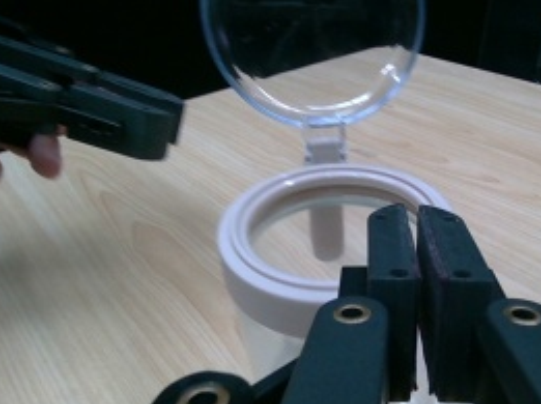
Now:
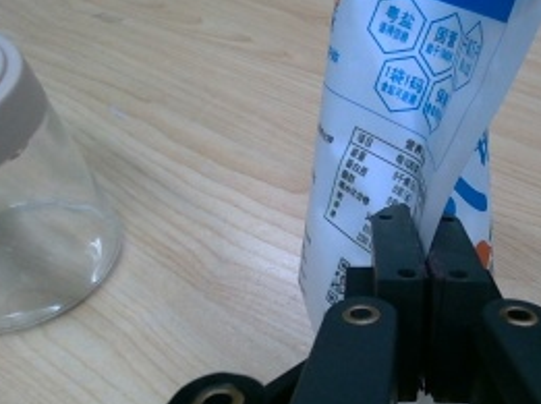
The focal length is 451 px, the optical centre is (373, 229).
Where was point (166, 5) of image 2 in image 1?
[412, 144]
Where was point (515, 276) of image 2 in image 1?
out of view
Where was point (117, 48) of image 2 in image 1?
hidden
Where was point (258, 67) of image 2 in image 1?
[514, 207]
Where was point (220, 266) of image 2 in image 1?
out of view
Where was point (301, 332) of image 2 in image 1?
out of view
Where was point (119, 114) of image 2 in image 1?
hidden
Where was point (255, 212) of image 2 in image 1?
out of view
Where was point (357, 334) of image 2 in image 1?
on the gripper
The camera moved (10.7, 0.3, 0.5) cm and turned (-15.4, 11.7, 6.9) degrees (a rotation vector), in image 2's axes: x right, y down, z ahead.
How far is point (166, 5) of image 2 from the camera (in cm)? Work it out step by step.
Match in image 1: (412, 144)
Lens distortion: small
Without the rotation = (412, 144) rotated by (15.4, -11.7, -6.9) degrees = (299, 8)
Shift in x = 299 - 166 = 133 px
Pixels from centre = 299 - 373 = -74 px
Depth = (focal length * move right - pixels from centre * move ahead) / shift = (451 * 10.7 - (-74) * 0.5) / 133 = (4825.7 - (-37)) / 133 = 4862.7 / 133 = 36.6 cm
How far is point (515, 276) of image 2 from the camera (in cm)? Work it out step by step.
Match in image 1: out of view, so can't triangulate
Depth by eye: about 21.4 cm
